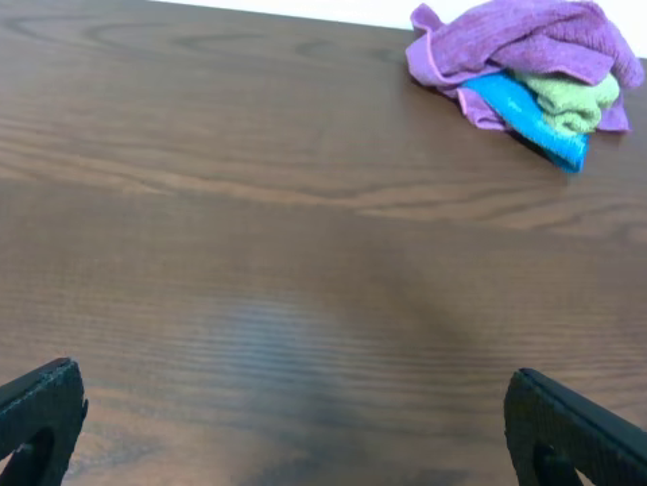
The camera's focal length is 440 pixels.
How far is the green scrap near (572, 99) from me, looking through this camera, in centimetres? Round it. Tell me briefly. Looking through the camera, the green scrap near (572, 99) is about 41 cm away.
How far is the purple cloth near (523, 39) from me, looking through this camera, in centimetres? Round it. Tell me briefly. Looking through the camera, the purple cloth near (523, 39) is about 41 cm away.
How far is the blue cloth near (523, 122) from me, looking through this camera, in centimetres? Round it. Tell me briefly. Looking through the camera, the blue cloth near (523, 122) is about 42 cm away.
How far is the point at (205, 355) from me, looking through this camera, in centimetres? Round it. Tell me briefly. Looking through the camera, the point at (205, 355) is about 25 cm away.
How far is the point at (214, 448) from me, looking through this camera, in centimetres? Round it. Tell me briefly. Looking through the camera, the point at (214, 448) is about 22 cm away.
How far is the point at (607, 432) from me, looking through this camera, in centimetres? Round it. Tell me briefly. Looking through the camera, the point at (607, 432) is about 7 cm away.
